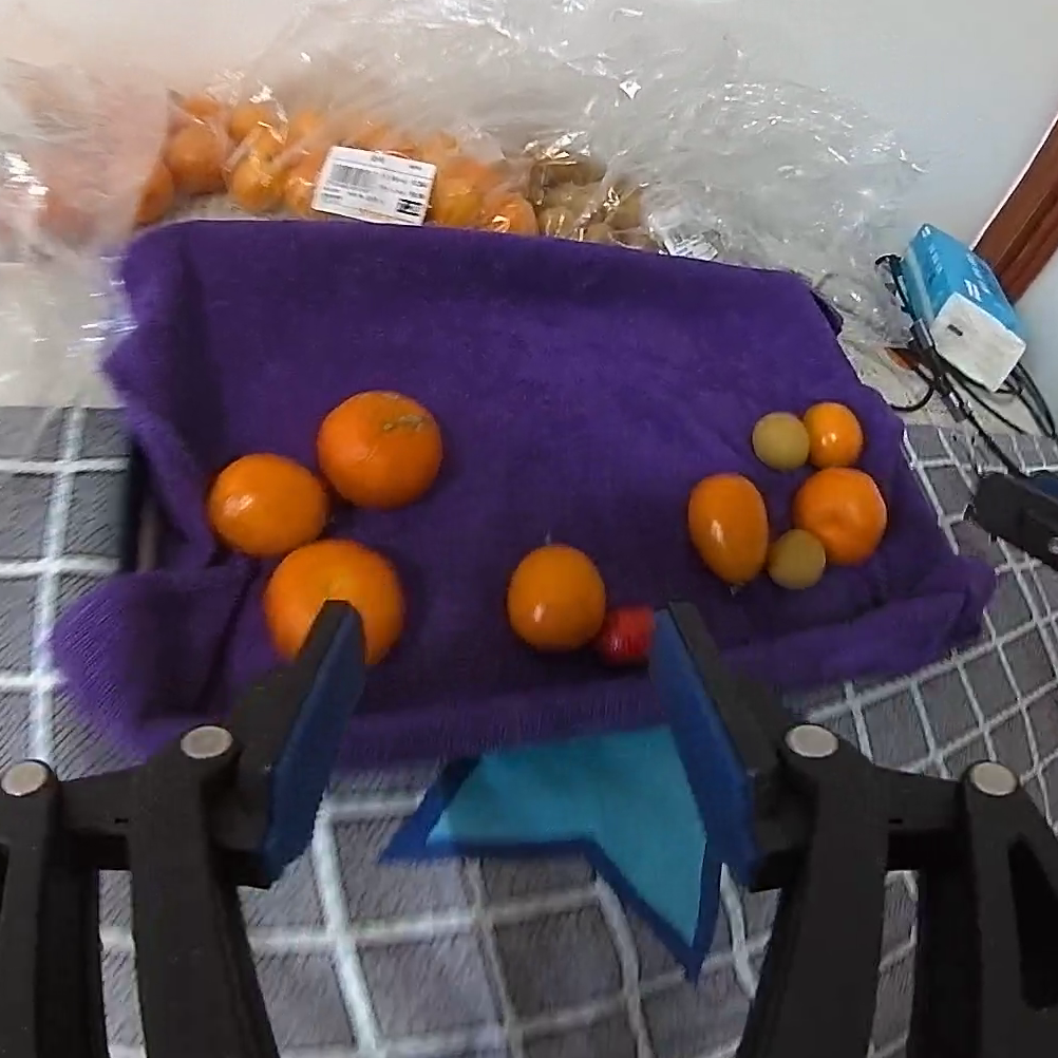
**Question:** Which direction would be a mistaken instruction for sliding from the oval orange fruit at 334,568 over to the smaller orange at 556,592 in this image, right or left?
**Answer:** left

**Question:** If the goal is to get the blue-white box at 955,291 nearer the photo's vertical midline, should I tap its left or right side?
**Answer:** right

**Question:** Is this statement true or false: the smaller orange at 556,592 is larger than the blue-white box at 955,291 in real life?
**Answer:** false

